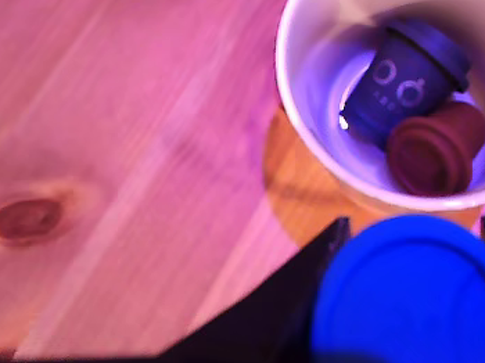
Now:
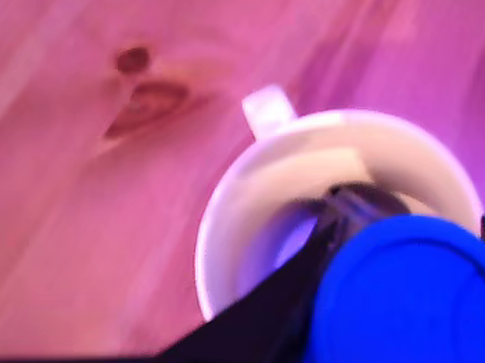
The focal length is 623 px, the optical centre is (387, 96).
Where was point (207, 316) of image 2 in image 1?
[289, 111]
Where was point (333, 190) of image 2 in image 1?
[403, 17]
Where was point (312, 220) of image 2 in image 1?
[369, 55]
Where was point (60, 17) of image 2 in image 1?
out of view
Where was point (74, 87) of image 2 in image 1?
out of view
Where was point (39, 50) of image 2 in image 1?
out of view
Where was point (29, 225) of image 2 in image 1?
[67, 32]
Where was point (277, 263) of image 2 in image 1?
[331, 93]
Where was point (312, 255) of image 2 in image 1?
on the gripper
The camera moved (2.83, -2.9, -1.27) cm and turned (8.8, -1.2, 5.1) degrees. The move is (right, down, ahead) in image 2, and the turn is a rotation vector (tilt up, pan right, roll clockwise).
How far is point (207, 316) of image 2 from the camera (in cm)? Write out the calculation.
In image 1: (289, 111)
Lens distortion: small
With the camera's turn undone = (289, 111) rotated by (-8.8, 1.2, -5.1) degrees = (307, 216)
Shift in x = 307 - 207 = 100 px
Pixels from centre = 307 - 387 = -80 px
Depth = (focal length × move right - pixels from centre × move ahead) / shift = (623 × 2.83 - (-80) × (-1.27)) / 100 = (1763.09 - 101.6) / 100 = 1661.49 / 100 = 16.6 cm
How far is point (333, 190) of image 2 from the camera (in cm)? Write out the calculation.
In image 1: (403, 17)
Lens distortion: small
With the camera's turn undone = (403, 17) rotated by (-8.8, 1.2, -5.1) degrees = (413, 111)
Shift in x = 413 - 333 = 80 px
Pixels from centre = 413 - 387 = 26 px
Depth = (focal length × move right - pixels from centre × move ahead) / shift = (623 × 2.83 - 26 × (-1.27)) / 80 = (1763.09 - (-33.02)) / 80 = 1796.11 / 80 = 22.5 cm
